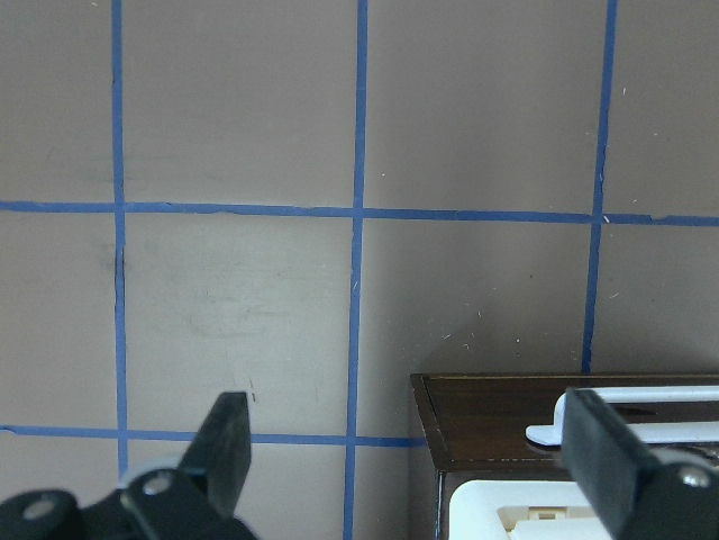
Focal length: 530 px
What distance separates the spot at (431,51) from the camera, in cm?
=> 51.1 cm
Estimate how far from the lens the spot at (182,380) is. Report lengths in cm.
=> 54.0 cm
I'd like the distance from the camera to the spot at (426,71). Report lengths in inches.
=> 20.2 in
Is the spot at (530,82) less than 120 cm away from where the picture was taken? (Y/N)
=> Y
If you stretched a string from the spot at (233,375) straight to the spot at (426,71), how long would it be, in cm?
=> 36.0 cm
